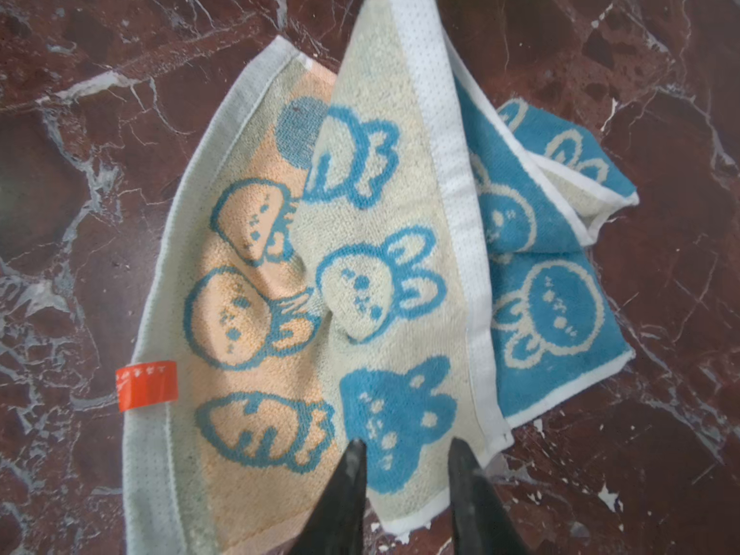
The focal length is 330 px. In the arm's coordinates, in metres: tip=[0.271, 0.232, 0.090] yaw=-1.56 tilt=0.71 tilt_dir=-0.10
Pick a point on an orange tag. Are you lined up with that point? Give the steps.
Orange tag: pixel (147, 383)
Spot straight below the gripper: (389, 420)
Gap right in the image ≈ -0.108 m
Gap up in the image ≈ 0.015 m
Image right, in the arm's axes = (cos(yaw), sin(yaw)) = (cos(-1.56), sin(-1.56)) = (0.011, -1.000)
Image up, in the arm's axes = (-sin(yaw), cos(yaw)) = (1.000, 0.011)
Move = gap right × image right + gap up × image up = -0.108 × (0.011, -1.000) + 0.015 × (1.000, 0.011) = (0.014, 0.108) m
Target = tip + move = (0.271, 0.232) + (0.014, 0.108) = (0.285, 0.340) m
Distance to move = √(0.014² + 0.108²) = 0.109 m
Lined up (within 0.02 m)? 0.109 ≥ 0.02, so no
